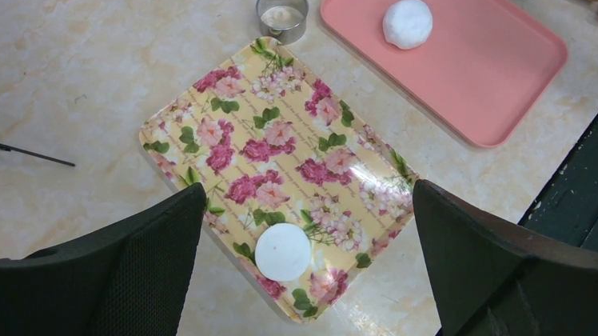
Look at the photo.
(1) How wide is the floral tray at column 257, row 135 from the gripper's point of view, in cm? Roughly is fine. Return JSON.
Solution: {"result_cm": 30}
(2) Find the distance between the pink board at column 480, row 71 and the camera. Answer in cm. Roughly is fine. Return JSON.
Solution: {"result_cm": 47}
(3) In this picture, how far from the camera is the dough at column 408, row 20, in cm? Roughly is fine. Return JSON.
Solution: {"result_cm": 45}
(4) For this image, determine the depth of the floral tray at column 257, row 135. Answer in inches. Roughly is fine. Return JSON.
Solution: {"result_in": 17}
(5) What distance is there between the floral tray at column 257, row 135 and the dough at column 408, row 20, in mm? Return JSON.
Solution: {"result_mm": 247}
